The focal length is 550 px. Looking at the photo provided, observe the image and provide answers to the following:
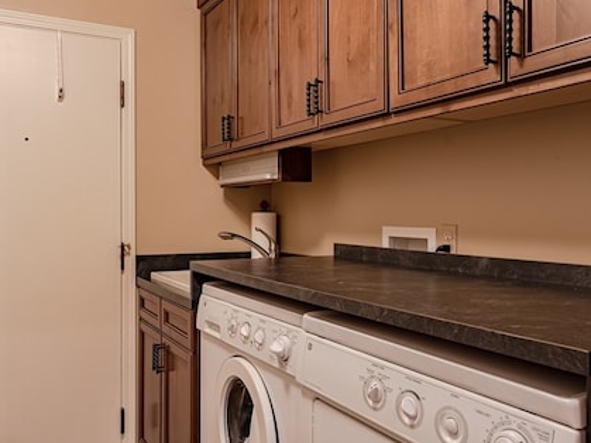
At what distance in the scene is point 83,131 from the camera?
8.20 feet

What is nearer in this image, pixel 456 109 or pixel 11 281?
pixel 456 109

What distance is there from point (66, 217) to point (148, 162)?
0.47 m

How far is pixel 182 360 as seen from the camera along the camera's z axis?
2.03 meters

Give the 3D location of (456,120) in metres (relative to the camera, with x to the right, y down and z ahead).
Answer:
(0.47, -0.30, 1.63)

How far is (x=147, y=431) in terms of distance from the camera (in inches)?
97.4

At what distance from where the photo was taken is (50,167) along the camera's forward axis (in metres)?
2.43

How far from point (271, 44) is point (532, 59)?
1177 millimetres

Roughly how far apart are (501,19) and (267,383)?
108 cm

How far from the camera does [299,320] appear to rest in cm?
138

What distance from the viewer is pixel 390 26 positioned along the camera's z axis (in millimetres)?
1526

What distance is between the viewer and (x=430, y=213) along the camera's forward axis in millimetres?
1951

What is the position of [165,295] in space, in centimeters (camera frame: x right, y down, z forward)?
(-53, 30, 219)

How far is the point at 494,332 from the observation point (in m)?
0.88

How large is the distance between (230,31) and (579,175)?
1.62 m

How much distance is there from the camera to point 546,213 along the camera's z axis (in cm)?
156

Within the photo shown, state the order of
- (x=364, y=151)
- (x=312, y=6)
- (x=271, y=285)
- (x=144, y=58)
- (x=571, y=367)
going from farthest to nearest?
(x=144, y=58) → (x=364, y=151) → (x=312, y=6) → (x=271, y=285) → (x=571, y=367)

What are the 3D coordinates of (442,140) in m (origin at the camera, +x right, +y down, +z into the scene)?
(0.50, -0.28, 1.90)

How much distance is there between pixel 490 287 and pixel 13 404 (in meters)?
2.08

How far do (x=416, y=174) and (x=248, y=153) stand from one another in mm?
758

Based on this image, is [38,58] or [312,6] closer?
[312,6]

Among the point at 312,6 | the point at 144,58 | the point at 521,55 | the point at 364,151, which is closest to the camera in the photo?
the point at 521,55

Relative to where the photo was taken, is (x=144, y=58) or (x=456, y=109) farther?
(x=144, y=58)
